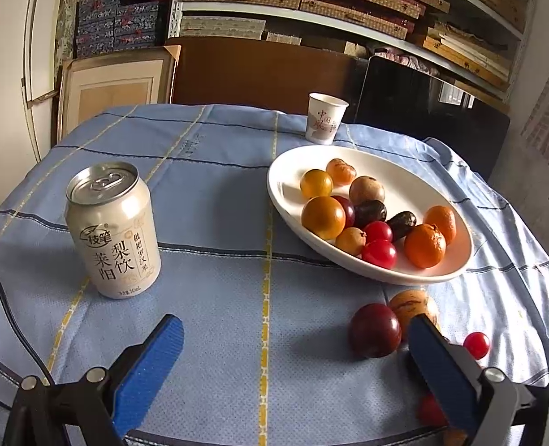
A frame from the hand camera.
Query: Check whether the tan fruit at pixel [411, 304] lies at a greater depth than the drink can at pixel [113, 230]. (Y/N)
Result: Y.
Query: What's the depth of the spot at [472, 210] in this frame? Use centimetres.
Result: 38.4
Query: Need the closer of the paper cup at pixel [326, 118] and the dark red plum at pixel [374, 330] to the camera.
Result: dark red plum
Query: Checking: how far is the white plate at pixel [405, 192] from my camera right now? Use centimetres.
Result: 37.4
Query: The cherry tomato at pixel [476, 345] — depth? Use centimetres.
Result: 17.3
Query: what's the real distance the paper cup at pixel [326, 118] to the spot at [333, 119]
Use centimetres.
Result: 1.3
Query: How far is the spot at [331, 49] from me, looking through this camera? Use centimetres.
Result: 113.5
